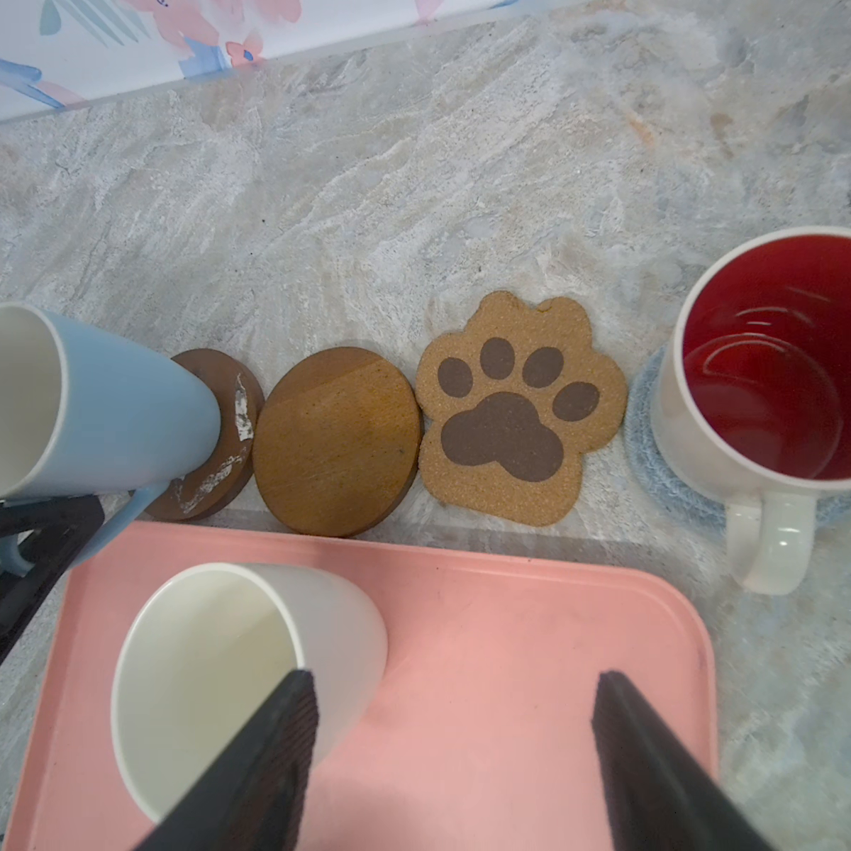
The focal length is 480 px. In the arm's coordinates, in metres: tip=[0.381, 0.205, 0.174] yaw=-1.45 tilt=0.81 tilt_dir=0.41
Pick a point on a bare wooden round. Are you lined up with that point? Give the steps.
Bare wooden round: pixel (336, 442)
Going straight down, the gripper lands at: (536, 627)
Error right in the image ≈ -0.111 m
Error up in the image ≈ 0.095 m
Image right, in the arm's axes = (cos(yaw), sin(yaw)) = (cos(-1.45), sin(-1.45)) = (0.121, -0.993)
Image up, in the arm's axes = (-sin(yaw), cos(yaw)) = (0.993, 0.121)
Move = error right * image right + error up * image up = -0.111 * (0.121, -0.993) + 0.095 * (0.993, 0.121) = (0.081, 0.122) m
Target = tip + move = (0.381, 0.205) + (0.081, 0.122) = (0.462, 0.327) m
Distance to move = sqrt(0.081^2 + 0.122^2) = 0.146 m
Lined up (within 0.02 m)? 0.146 >= 0.02, so no
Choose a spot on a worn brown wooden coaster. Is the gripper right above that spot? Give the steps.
Worn brown wooden coaster: pixel (233, 435)
Going straight down, the gripper lands at: (536, 627)
Error right in the image ≈ -0.184 m
Error up in the image ≈ 0.105 m
Image right, in the arm's axes = (cos(yaw), sin(yaw)) = (cos(-1.45), sin(-1.45)) = (0.121, -0.993)
Image up, in the arm's axes = (-sin(yaw), cos(yaw)) = (0.993, 0.121)
Move = error right * image right + error up * image up = -0.184 * (0.121, -0.993) + 0.105 * (0.993, 0.121) = (0.082, 0.195) m
Target = tip + move = (0.381, 0.205) + (0.082, 0.195) = (0.463, 0.400) m
Distance to move = sqrt(0.082^2 + 0.195^2) = 0.212 m
Lined up (within 0.02 m)? 0.212 >= 0.02, so no
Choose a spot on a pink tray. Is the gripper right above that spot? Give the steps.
Pink tray: pixel (510, 647)
Going straight down, the gripper lands at: (536, 627)
Error right in the image ≈ -0.013 m
Error up in the image ≈ -0.009 m
Image right, in the arm's axes = (cos(yaw), sin(yaw)) = (cos(-1.45), sin(-1.45)) = (0.121, -0.993)
Image up, in the arm's axes = (-sin(yaw), cos(yaw)) = (0.993, 0.121)
Move = error right * image right + error up * image up = -0.013 * (0.121, -0.993) + (-0.009) * (0.993, 0.121) = (-0.011, 0.012) m
Target = tip + move = (0.381, 0.205) + (-0.011, 0.012) = (0.370, 0.217) m
Distance to move = sqrt((-0.011)^2 + 0.012^2) = 0.016 m
Lined up (within 0.02 m)? 0.016 < 0.02, so yes
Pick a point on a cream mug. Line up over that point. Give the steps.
Cream mug: pixel (251, 664)
Going straight down, the gripper lands at: (536, 627)
Error right in the image ≈ -0.135 m
Error up in the image ≈ -0.015 m
Image right, in the arm's axes = (cos(yaw), sin(yaw)) = (cos(-1.45), sin(-1.45)) = (0.121, -0.993)
Image up, in the arm's axes = (-sin(yaw), cos(yaw)) = (0.993, 0.121)
Move = error right * image right + error up * image up = -0.135 * (0.121, -0.993) + (-0.015) * (0.993, 0.121) = (-0.031, 0.132) m
Target = tip + move = (0.381, 0.205) + (-0.031, 0.132) = (0.350, 0.337) m
Distance to move = sqrt((-0.031)^2 + 0.132^2) = 0.136 m
Already lined up (within 0.02 m)? 0.136 >= 0.02, so no
